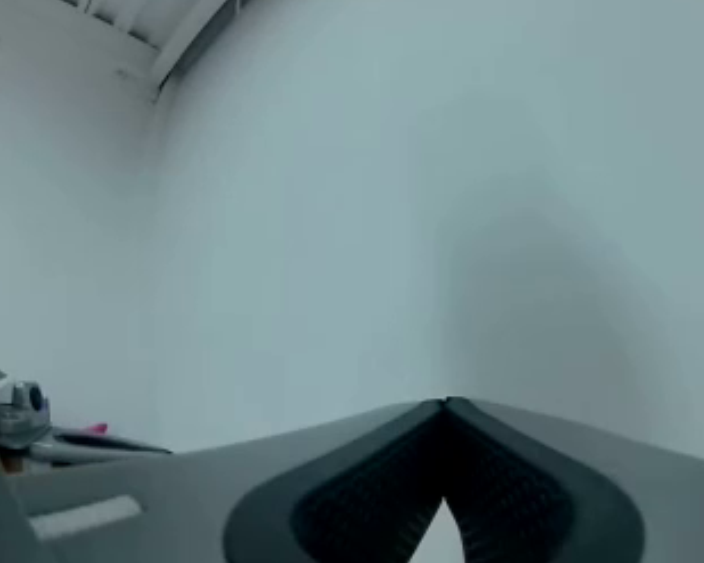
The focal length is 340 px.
The spot at pixel (x=203, y=1) lies at roughly 1.368m from the camera.
Behind the spot at pixel (x=249, y=324), at a greater camera distance, sits the spot at pixel (x=162, y=199), by 0.708m.
From where the picture was taken, the spot at pixel (x=536, y=308) is about 0.378m away.
Measured point to point, the spot at pixel (x=620, y=235) and the spot at pixel (x=249, y=324) are 0.779m apart.
For the spot at pixel (x=620, y=235) versus the spot at pixel (x=153, y=304), closer to the camera is the spot at pixel (x=620, y=235).
The spot at pixel (x=465, y=267) has a depth from the camera of 0.455m.
